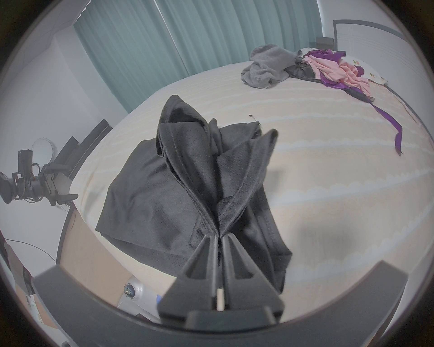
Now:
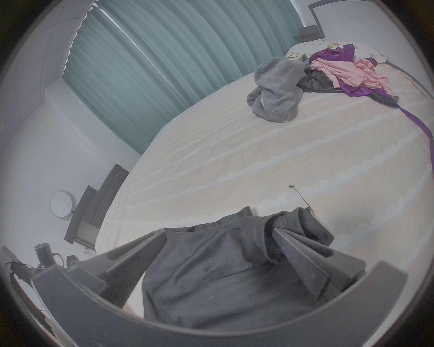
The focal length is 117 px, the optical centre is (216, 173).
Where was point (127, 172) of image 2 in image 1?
[111, 128]
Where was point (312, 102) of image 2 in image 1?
[292, 82]
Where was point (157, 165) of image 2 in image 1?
[148, 112]
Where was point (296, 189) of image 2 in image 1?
[254, 117]
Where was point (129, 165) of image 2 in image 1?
[115, 121]
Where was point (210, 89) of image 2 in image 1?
[215, 65]
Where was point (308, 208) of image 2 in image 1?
[259, 125]
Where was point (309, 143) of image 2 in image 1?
[274, 99]
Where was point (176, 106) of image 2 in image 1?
[178, 72]
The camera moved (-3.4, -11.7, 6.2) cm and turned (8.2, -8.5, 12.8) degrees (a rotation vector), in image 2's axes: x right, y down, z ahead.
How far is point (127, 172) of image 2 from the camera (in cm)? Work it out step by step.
Match in image 1: (111, 128)
Lens distortion: too large to triangulate
Depth ≈ 200.0 cm
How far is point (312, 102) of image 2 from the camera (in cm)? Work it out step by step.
Match in image 1: (292, 82)
Lens distortion: too large to triangulate
Depth ≈ 22.1 cm
